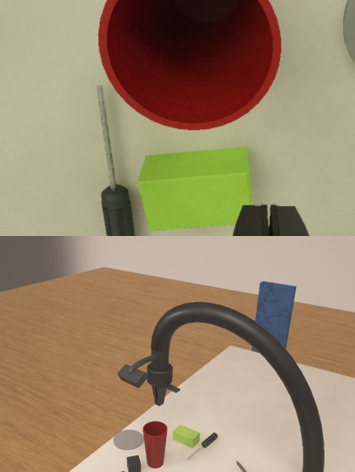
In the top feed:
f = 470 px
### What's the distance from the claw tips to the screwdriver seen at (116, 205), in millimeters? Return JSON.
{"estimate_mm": 189}

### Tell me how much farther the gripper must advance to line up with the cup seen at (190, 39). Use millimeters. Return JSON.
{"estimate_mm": 122}

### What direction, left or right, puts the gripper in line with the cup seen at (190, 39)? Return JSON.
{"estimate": "left"}

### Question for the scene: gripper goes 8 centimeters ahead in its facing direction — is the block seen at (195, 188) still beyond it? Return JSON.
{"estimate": true}

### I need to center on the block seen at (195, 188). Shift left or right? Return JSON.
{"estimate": "left"}

